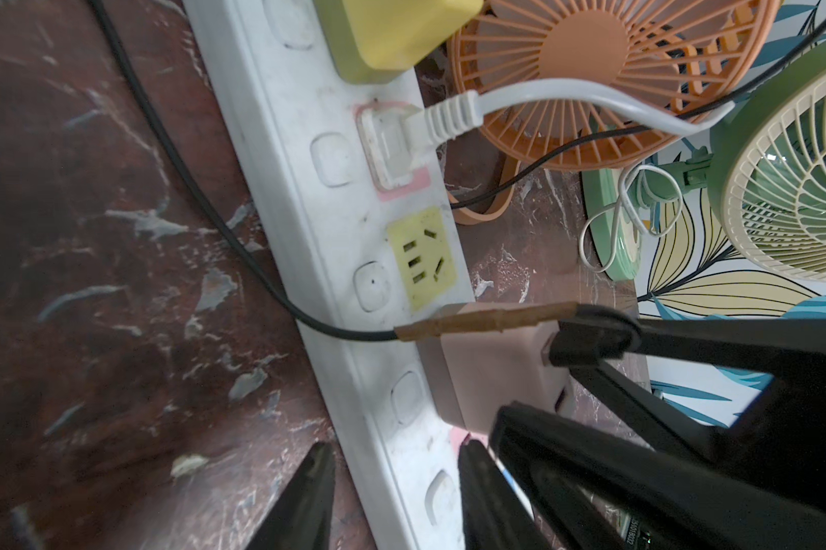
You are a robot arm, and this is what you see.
How far is the yellow plug block seen at (x=391, y=3) from the end of the gripper fingers? Reply in plain English.
About 12 cm straight-line.
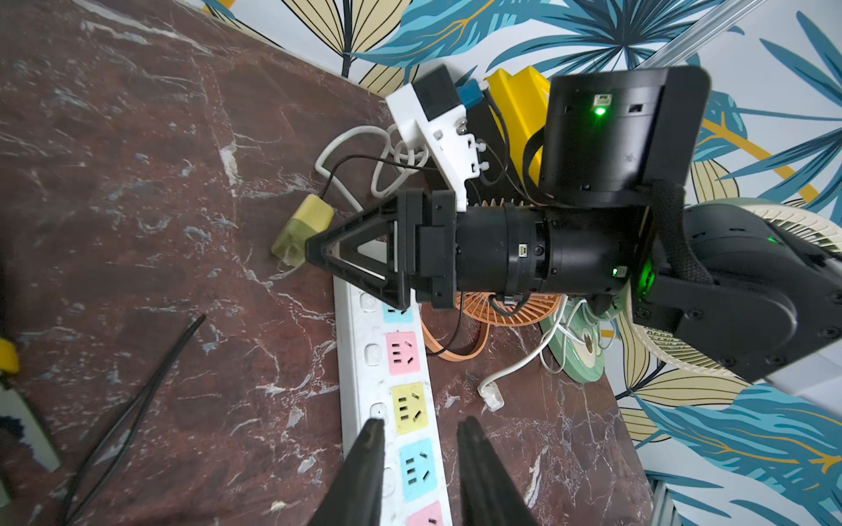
How far is the plug seen at (x=489, y=391) from the end of the gripper fingers? Reply in plain English.
About 26 cm straight-line.
